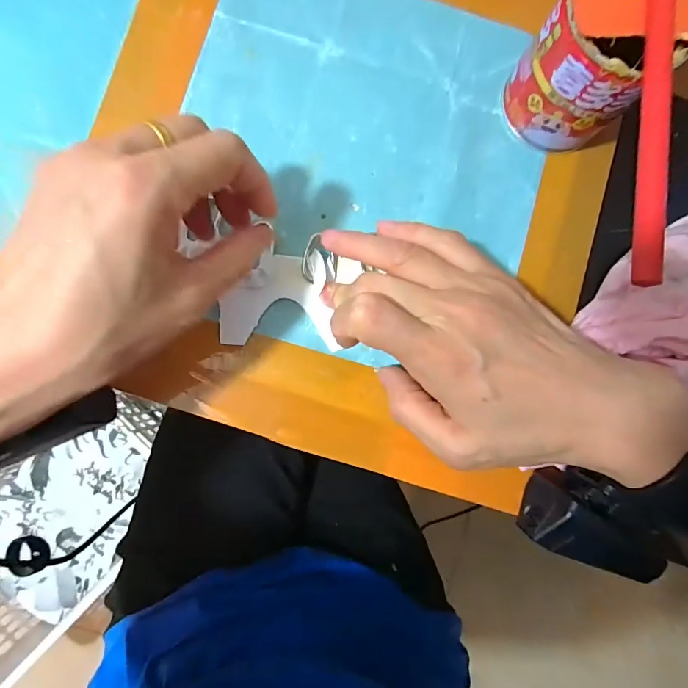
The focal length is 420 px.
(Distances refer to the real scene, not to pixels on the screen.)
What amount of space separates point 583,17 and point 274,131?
0.535 feet

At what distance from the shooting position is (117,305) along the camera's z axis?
14.2cm

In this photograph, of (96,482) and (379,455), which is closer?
(379,455)

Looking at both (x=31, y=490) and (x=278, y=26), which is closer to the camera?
(x=278, y=26)

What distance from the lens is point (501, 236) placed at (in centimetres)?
25.9

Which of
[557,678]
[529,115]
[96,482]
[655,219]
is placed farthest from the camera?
[557,678]

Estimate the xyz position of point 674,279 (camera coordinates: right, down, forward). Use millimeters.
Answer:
(184, -36, 239)

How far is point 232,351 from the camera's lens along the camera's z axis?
235mm

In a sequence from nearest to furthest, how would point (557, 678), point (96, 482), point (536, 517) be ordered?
point (536, 517) < point (96, 482) < point (557, 678)

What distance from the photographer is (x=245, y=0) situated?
256 mm

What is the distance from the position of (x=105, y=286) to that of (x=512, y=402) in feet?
0.54

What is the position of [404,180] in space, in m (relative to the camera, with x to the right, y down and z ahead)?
(0.036, -0.098, 0.253)

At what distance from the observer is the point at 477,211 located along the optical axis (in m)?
0.26

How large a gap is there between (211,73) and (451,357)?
0.22 metres

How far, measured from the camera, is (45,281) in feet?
0.44

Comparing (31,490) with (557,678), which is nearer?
(31,490)

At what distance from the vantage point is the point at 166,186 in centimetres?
14.0

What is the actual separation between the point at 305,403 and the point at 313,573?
0.689 feet

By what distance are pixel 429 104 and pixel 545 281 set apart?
0.13 metres

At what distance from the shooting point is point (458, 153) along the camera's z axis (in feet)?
0.85

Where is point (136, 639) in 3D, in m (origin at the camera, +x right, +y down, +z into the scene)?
(-0.168, 0.238, 0.338)

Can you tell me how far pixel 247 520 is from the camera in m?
0.39

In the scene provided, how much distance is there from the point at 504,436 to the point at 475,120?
19.6cm
